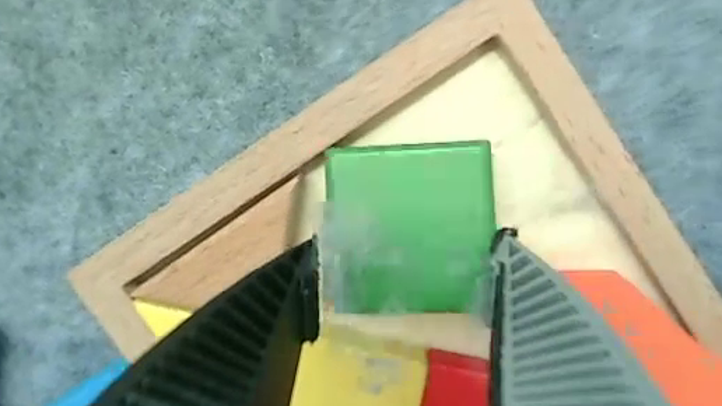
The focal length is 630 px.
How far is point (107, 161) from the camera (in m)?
0.151
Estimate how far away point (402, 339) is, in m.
0.143
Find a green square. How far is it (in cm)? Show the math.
Pixel: (410, 227)
Edges: (319, 234), (495, 225)
Apparent size = √((495 − 319)² + (234 − 225)²) = 176 px
Real size ≈ 3.5 cm
Depth = focal length × real size ÷ apparent size = 630 × 3.5 ÷ 176 = 12.5 cm
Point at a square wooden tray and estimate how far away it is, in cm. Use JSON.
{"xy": [567, 86], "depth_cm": 13.2}
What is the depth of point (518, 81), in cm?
13.9
